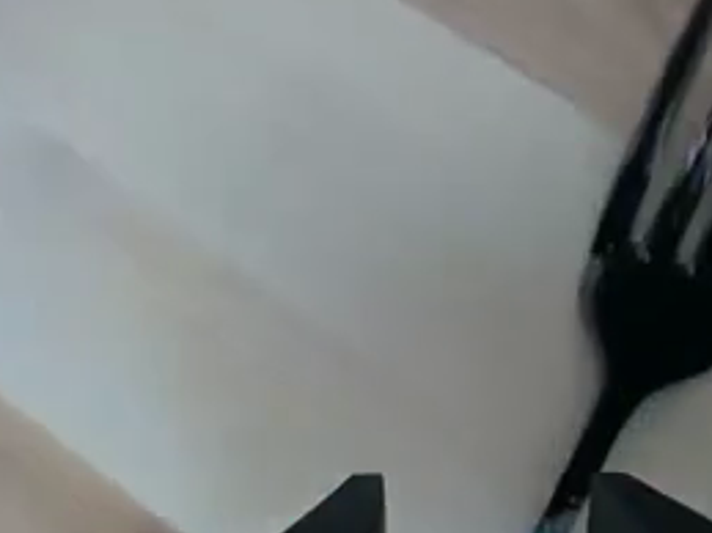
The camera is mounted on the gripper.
**Question:** What's the depth of pixel x=556, y=42 in this frame? In centimetres, please.
**Answer:** 11.6 centimeters.

**Question:** What's the camera depth reading for pixel x=474, y=135? In centimetres, please.
**Answer:** 12.1 centimeters.

**Question:** In terms of distance from the camera, does pixel x=493, y=149 exceed pixel x=75, y=407? Write 1 for yes and 0 for no.
**Answer:** 0

**Question:** Looking at this photo, what's the depth of pixel x=573, y=196? In centimetres, please.
**Answer:** 11.7 centimeters.

**Question:** Where along the depth axis is pixel x=158, y=531, counting from the camera? In centimetres, please.
**Answer:** 14.7 centimeters.

**Question:** What's the camera's distance to pixel x=50, y=23? In centimetres, please.
**Answer:** 14.3 centimeters.

**Question:** how far apart pixel x=50, y=23 and pixel x=573, y=196
In centimetres, please.
**Answer:** 8.4 centimeters.

**Question:** How far is pixel x=158, y=531 located from pixel x=474, y=135? In centimetres, please.
**Answer:** 8.3 centimeters.

